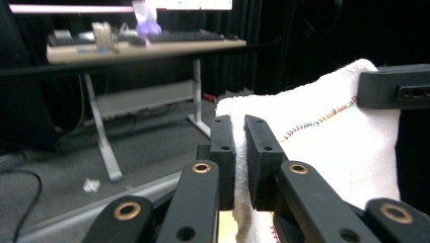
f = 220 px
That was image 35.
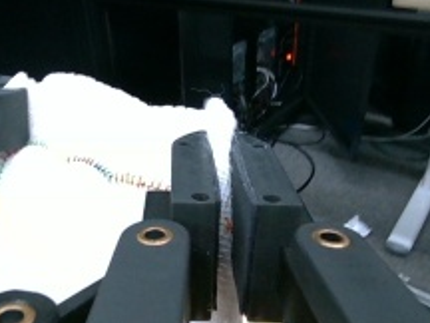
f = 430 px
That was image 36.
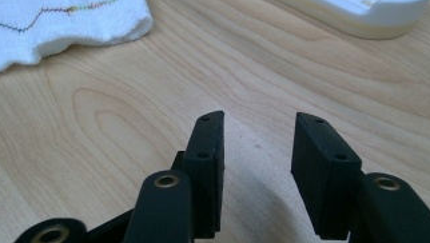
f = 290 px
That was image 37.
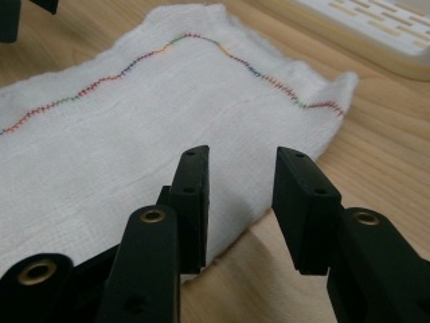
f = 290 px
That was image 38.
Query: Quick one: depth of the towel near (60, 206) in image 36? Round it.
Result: 6 inches.
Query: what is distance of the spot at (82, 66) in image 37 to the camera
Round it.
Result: 7 inches.
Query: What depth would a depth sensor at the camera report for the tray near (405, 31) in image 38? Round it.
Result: 7 inches.
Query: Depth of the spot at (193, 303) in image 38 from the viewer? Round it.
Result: 4 inches.
